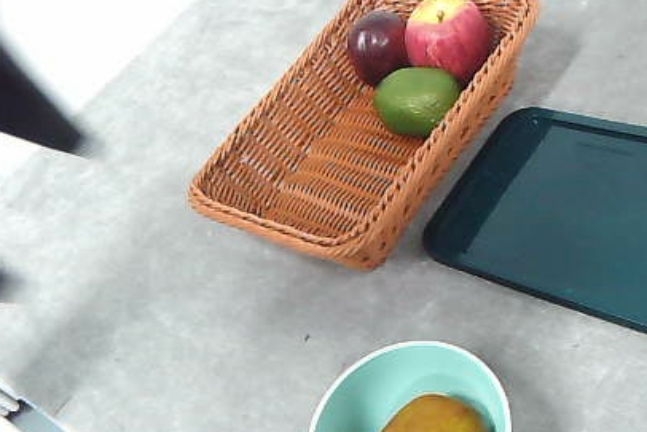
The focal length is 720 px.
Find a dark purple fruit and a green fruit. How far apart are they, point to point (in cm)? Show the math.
Dark purple fruit: at (376, 51), depth ~ 61.1 cm
Green fruit: at (415, 99), depth ~ 56.2 cm
Offset in the image plane ~ 6.2 cm
Depth offset = 61.1 - 56.2 = 4.9 cm
Total distance = sqrt(offset in the image plane**2 + depth offset**2) = sqrt(6.2**2 + 4.9**2) = 7.9 cm
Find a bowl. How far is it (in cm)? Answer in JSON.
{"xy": [397, 372], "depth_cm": 44.9}
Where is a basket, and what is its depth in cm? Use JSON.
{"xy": [313, 176], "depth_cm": 62.2}
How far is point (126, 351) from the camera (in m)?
0.588
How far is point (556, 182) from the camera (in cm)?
53.8
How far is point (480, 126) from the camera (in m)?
0.595
